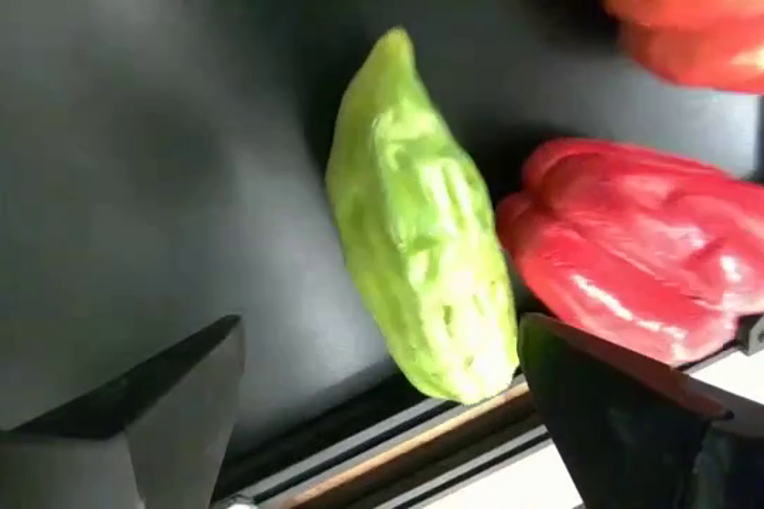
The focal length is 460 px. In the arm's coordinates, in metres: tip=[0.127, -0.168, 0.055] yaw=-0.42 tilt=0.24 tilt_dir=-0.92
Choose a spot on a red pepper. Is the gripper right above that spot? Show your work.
Red pepper: pixel (651, 276)
Going straight down, the gripper lands at: (357, 268)
Error right in the picture ≈ 0.089 m
Error up in the picture ≈ -0.004 m
Picture right, in the arm's axes = (cos(yaw), sin(yaw)) = (cos(-0.42), sin(-0.42)) = (0.913, -0.408)
Picture up, in the arm's axes = (-sin(yaw), cos(yaw)) = (0.408, 0.913)
Move = error right × picture right + error up × picture up = 0.089 × (0.913, -0.408) + (-0.004) × (0.408, 0.913) = (0.080, -0.040) m
New position = tip + move = (0.127, -0.168) + (0.080, -0.040) = (0.207, -0.208) m
Length of the move = √(0.080² + (-0.040)²) = 0.089 m
Lined up (within 0.02 m)? 0.089 ≥ 0.02, so no
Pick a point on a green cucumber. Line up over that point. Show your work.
Green cucumber: pixel (423, 269)
Going straight down, the gripper lands at: (357, 268)
Error right in the picture ≈ 0.015 m
Error up in the picture ≈ 0.005 m
Picture right, in the arm's axes = (cos(yaw), sin(yaw)) = (cos(-0.42), sin(-0.42)) = (0.913, -0.408)
Picture up, in the arm's axes = (-sin(yaw), cos(yaw)) = (0.408, 0.913)
Move = error right × picture right + error up × picture up = 0.015 × (0.913, -0.408) + 0.005 × (0.408, 0.913) = (0.016, -0.002) m
New position = tip + move = (0.127, -0.168) + (0.016, -0.002) = (0.143, -0.170) m
Length of the move = √(0.016² + (-0.002)²) = 0.016 m
Lined up before moving (within 0.02 m)? 0.016 < 0.02, so yes
